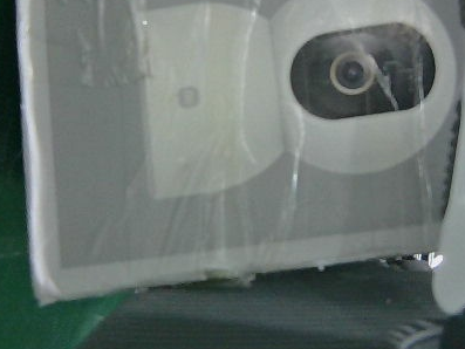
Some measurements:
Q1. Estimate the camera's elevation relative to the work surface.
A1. It's 0.088 meters up.

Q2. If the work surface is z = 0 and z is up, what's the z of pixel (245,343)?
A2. Its height is 0.080 meters.

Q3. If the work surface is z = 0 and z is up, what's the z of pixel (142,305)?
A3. It's 0.059 meters up.

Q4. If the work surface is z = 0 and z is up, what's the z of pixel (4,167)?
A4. It's 0.000 meters up.

